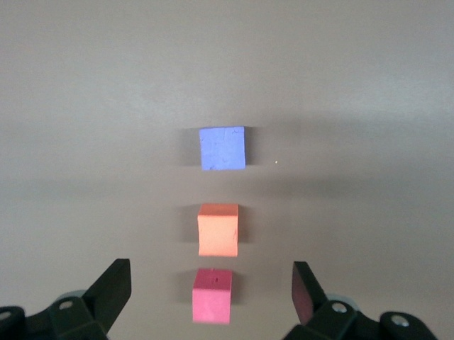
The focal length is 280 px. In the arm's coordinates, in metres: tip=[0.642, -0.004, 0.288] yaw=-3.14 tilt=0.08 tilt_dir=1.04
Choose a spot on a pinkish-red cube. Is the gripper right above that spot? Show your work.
Pinkish-red cube: pixel (212, 295)
Going straight down, the gripper lands at: (230, 182)
Error right in the image ≈ -0.029 m
Error up in the image ≈ -0.170 m
Image right, in the arm's axes = (cos(yaw), sin(yaw)) = (cos(-3.14), sin(-3.14)) = (-1.000, -0.002)
Image up, in the arm's axes = (-sin(yaw), cos(yaw)) = (0.002, -1.000)
Move = error right × image right + error up × image up = -0.029 × (-1.000, -0.002) + (-0.170) × (0.002, -1.000) = (0.029, 0.170) m
Goal = tip + move = (0.642, -0.004) + (0.029, 0.170) = (0.671, 0.166) m
Distance to move = √(0.029² + 0.170²) = 0.172 m
Lined up (within 0.02 m)? 0.172 ≥ 0.02, so no
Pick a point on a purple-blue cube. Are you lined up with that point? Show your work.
Purple-blue cube: pixel (223, 148)
Going straight down, the gripper lands at: (230, 182)
Error right in the image ≈ -0.007 m
Error up in the image ≈ 0.061 m
Image right, in the arm's axes = (cos(yaw), sin(yaw)) = (cos(-3.14), sin(-3.14)) = (-1.000, -0.002)
Image up, in the arm's axes = (-sin(yaw), cos(yaw)) = (0.002, -1.000)
Move = error right × image right + error up × image up = -0.007 × (-1.000, -0.002) + 0.061 × (0.002, -1.000) = (0.007, -0.061) m
Goal = tip + move = (0.642, -0.004) + (0.007, -0.061) = (0.649, -0.065) m
Distance to move = √(0.007² + (-0.061)²) = 0.061 m
Lined up (within 0.02 m)? 0.061 ≥ 0.02, so no
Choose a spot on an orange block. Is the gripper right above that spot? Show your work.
Orange block: pixel (218, 229)
Going straight down, the gripper lands at: (230, 182)
Error right in the image ≈ -0.016 m
Error up in the image ≈ -0.060 m
Image right, in the arm's axes = (cos(yaw), sin(yaw)) = (cos(-3.14), sin(-3.14)) = (-1.000, -0.002)
Image up, in the arm's axes = (-sin(yaw), cos(yaw)) = (0.002, -1.000)
Move = error right × image right + error up × image up = -0.016 × (-1.000, -0.002) + (-0.060) × (0.002, -1.000) = (0.016, 0.060) m
Goal = tip + move = (0.642, -0.004) + (0.016, 0.060) = (0.658, 0.056) m
Distance to move = √(0.016² + 0.060²) = 0.062 m
Lined up (within 0.02 m)? 0.062 ≥ 0.02, so no
